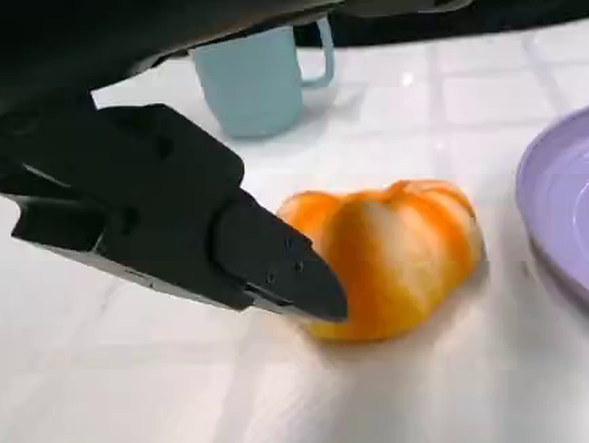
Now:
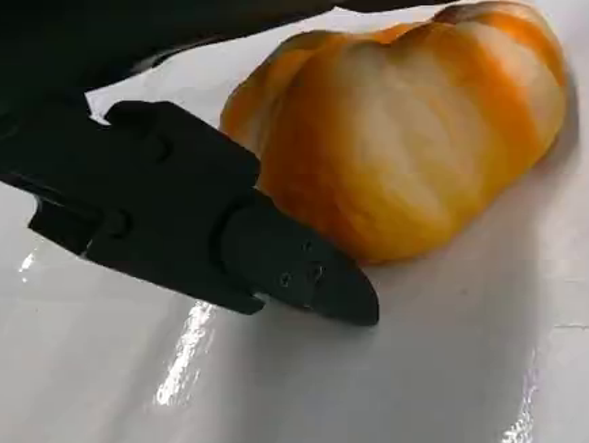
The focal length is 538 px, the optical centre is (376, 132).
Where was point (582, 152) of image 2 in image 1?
[492, 273]
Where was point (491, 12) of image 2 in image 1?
[439, 186]
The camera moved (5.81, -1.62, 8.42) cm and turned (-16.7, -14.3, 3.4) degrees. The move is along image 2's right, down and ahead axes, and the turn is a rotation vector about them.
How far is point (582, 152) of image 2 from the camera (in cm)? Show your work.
Match in image 1: (492, 273)
Lens distortion: small
Without the rotation = (492, 273) rotated by (16.7, 14.3, -3.4) degrees = (642, 106)
Parallax in x = 642 - 582 = 60 px
Pixels from centre = 642 - 376 = 266 px
Depth = (focal length · move right - pixels from centre · move ahead) / parallax = (538 · 5.81 - 266 · 8.42) / 60 = (3125.78 - 2239.72) / 60 = 886.06 / 60 = 14.8 cm
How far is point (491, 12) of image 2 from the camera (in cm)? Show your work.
Match in image 1: (439, 186)
Lens distortion: small
Without the rotation = (439, 186) rotated by (16.7, 14.3, -3.4) degrees = (584, 17)
Parallax in x = 584 - 491 = 93 px
Pixels from centre = 584 - 376 = 208 px
Depth = (focal length · move right - pixels from centre · move ahead) / parallax = (538 · 5.81 - 208 · 8.42) / 93 = (3125.78 - 1751.36) / 93 = 1374.42 / 93 = 14.8 cm
